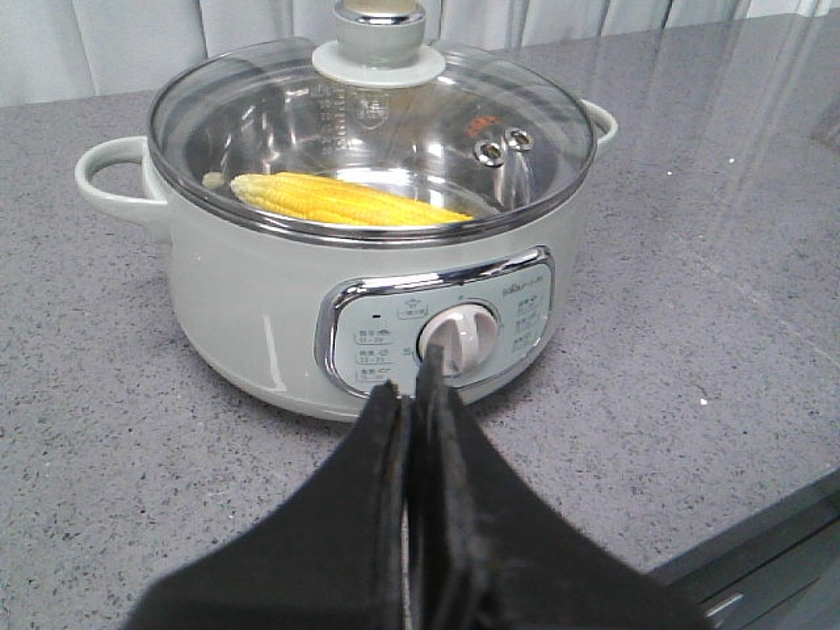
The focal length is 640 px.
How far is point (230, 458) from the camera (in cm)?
33.7
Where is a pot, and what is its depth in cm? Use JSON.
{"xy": [307, 311], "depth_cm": 28.7}
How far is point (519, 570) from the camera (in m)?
0.062
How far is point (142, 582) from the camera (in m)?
0.285
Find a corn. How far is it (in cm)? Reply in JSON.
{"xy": [313, 197], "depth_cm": 37.3}
